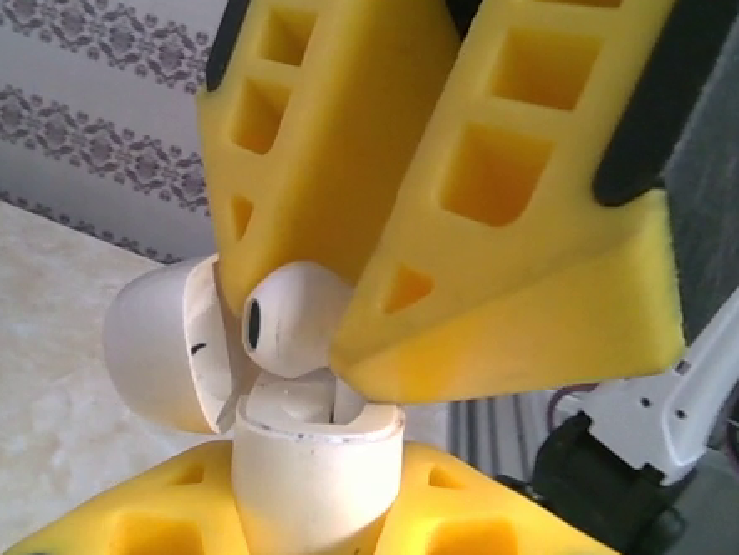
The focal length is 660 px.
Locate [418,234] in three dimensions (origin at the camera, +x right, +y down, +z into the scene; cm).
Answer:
(0.5, -0.5, 7.2)

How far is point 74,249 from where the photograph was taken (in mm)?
668

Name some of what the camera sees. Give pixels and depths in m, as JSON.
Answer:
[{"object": "charging case", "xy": [301, 520], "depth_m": 0.072}]

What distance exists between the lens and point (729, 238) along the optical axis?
76 mm

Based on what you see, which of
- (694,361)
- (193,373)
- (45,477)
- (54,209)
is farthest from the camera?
(54,209)

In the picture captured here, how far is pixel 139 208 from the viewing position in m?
0.768

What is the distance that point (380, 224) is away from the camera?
102mm

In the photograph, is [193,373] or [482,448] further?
[482,448]

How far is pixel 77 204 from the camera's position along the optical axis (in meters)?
0.778

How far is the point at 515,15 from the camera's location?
6.9 centimetres

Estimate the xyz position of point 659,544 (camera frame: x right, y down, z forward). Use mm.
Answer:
(168, 155, 404)

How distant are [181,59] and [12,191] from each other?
0.290m

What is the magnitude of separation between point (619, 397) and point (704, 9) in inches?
15.07

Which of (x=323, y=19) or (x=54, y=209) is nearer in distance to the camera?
(x=323, y=19)

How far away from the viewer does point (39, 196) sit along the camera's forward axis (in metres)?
0.779

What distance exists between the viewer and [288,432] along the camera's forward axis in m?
0.072

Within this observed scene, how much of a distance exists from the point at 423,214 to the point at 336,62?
0.028 metres

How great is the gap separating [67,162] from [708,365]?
0.691 meters
